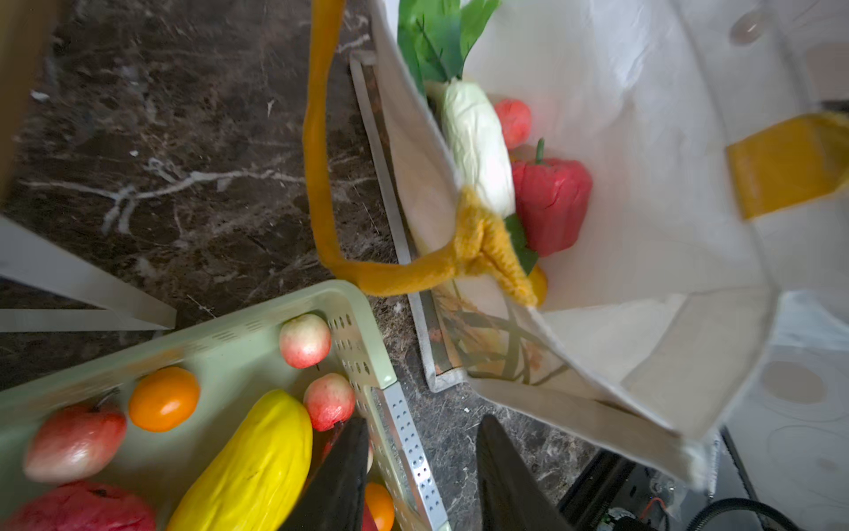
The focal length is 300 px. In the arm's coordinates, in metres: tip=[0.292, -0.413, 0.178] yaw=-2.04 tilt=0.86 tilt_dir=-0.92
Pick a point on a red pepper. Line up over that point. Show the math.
Red pepper: at (552, 183)
Where the gripper would land: (333, 397)
Offset right in the picture ≈ 0.129 m
Offset up in the picture ≈ 0.137 m
Picture right, in the arm's axes = (cos(yaw), sin(yaw)) = (cos(-2.04), sin(-2.04)) = (-0.452, -0.892)
Picture up, in the arm's axes = (-sin(yaw), cos(yaw)) = (0.892, -0.452)
Move = offset right · picture right + offset up · picture up = 0.129 · (-0.452, -0.892) + 0.137 · (0.892, -0.452) = (0.064, -0.177) m
Goal = tip + move = (0.292, -0.413) + (0.064, -0.177) = (0.356, -0.590) m
Length of the move = √(0.064² + (-0.177)²) = 0.188 m
Lined up before moving (within 0.02 m)? 0.188 ≥ 0.02, so no
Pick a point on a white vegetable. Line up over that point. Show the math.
White vegetable: at (467, 113)
Where the gripper would land: (333, 397)
Offset right in the picture ≈ 0.066 m
Offset up in the picture ≈ 0.184 m
Picture right, in the arm's axes = (cos(yaw), sin(yaw)) = (cos(-2.04), sin(-2.04)) = (-0.452, -0.892)
Picture up, in the arm's axes = (-sin(yaw), cos(yaw)) = (0.892, -0.452)
Move = offset right · picture right + offset up · picture up = 0.066 · (-0.452, -0.892) + 0.184 · (0.892, -0.452) = (0.134, -0.142) m
Goal = tip + move = (0.292, -0.413) + (0.134, -0.142) = (0.426, -0.555) m
Length of the move = √(0.134² + (-0.142)²) = 0.195 m
Lined up before moving (within 0.02 m)? 0.195 ≥ 0.02, so no
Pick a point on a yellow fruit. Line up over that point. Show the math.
Yellow fruit: at (246, 491)
Where the gripper would land: (333, 397)
Offset right in the picture ≈ -0.046 m
Offset up in the picture ≈ -0.039 m
Picture right, in the arm's axes = (cos(yaw), sin(yaw)) = (cos(-2.04), sin(-2.04)) = (-0.452, -0.892)
Picture up, in the arm's axes = (-sin(yaw), cos(yaw)) = (0.892, -0.452)
Move = offset right · picture right + offset up · picture up = -0.046 · (-0.452, -0.892) + (-0.039) · (0.892, -0.452) = (-0.014, 0.059) m
Goal = tip + move = (0.292, -0.413) + (-0.014, 0.059) = (0.278, -0.354) m
Length of the move = √((-0.014)² + 0.059²) = 0.061 m
Lined up before moving (within 0.02 m)? 0.061 ≥ 0.02, so no
